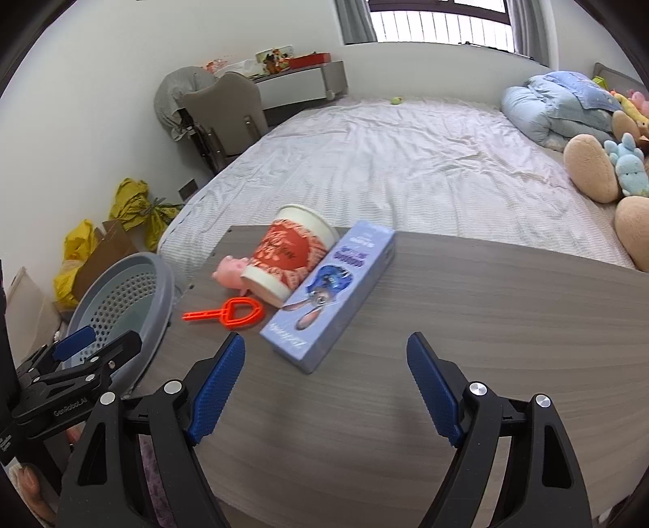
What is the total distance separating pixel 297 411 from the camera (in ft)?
0.574

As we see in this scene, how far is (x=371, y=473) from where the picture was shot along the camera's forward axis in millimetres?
133

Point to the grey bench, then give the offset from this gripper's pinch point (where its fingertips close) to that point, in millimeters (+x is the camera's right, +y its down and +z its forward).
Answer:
(467,345), offset (117, 20, 50)

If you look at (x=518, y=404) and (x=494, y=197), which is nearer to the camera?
(x=518, y=404)

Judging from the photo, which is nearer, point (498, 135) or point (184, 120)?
point (498, 135)

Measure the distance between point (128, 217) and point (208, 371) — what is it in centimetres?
141.1

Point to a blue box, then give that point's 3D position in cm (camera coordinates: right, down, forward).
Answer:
[331,295], at (0.5, 1.4, 20.2)

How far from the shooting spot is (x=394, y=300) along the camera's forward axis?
223 millimetres

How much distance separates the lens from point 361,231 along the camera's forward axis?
9.59 inches

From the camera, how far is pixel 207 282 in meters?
0.291

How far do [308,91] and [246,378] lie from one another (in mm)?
1380

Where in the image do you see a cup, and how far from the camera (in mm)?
(290, 256), 212 mm

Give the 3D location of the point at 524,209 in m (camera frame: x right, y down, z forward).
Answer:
(0.427, -0.146, 0.394)

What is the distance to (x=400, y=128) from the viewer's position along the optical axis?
76.2 cm

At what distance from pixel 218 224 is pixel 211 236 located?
4.2cm

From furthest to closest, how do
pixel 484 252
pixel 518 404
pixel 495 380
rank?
1. pixel 484 252
2. pixel 495 380
3. pixel 518 404

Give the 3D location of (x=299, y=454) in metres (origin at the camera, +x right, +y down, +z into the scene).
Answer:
(-0.019, 0.132, 0.152)

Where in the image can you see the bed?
(406, 163)

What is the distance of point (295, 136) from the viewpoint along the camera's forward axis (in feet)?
2.890

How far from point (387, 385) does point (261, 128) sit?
4.235 ft

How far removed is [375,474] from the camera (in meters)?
0.132
